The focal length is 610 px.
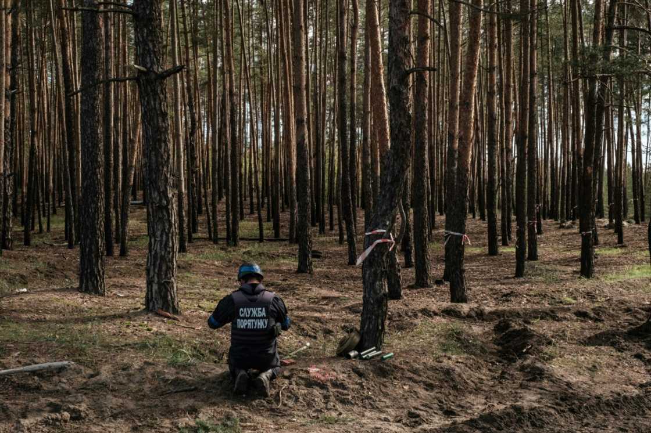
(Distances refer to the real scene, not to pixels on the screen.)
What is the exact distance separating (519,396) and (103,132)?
10.8 metres

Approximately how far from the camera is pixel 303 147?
41.5 ft

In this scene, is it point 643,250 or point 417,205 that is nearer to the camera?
point 417,205

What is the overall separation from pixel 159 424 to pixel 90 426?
19.5 inches

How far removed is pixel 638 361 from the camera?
6.66 meters

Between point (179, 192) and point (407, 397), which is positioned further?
point (179, 192)

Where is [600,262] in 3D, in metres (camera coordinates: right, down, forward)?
(6.39, 1.06, 14.14)

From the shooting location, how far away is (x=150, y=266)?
716 cm

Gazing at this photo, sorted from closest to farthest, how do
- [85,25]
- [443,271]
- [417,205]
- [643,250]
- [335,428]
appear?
[335,428] < [85,25] < [417,205] < [443,271] < [643,250]

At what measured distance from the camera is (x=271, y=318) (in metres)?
5.06

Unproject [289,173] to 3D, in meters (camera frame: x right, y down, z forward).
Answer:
(-0.95, -1.15, 16.17)

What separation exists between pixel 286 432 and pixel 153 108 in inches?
164

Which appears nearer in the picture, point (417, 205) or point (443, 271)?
point (417, 205)

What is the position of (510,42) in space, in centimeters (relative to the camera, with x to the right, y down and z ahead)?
(423, -399, 1394)

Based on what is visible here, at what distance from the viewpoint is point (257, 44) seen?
26406 mm

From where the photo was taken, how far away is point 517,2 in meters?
14.4

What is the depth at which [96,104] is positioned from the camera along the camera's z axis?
8305mm

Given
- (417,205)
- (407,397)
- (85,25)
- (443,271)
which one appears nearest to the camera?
(407,397)

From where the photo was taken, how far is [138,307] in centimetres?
775

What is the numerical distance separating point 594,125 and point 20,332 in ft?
34.1

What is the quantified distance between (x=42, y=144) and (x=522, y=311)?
18738mm

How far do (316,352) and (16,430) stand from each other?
124 inches

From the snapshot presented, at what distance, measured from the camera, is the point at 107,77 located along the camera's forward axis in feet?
37.8
